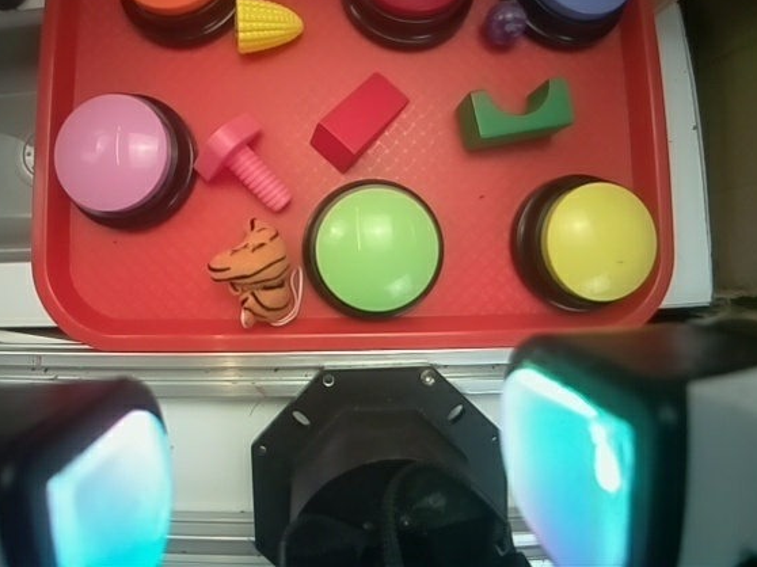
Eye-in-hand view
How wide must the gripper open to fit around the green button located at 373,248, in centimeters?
8.3 centimeters
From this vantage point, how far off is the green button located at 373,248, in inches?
10.0 inches
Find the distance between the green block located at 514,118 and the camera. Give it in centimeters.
26.2 centimeters
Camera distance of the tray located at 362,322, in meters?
0.282 meters
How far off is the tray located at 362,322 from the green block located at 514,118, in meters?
0.154 meters
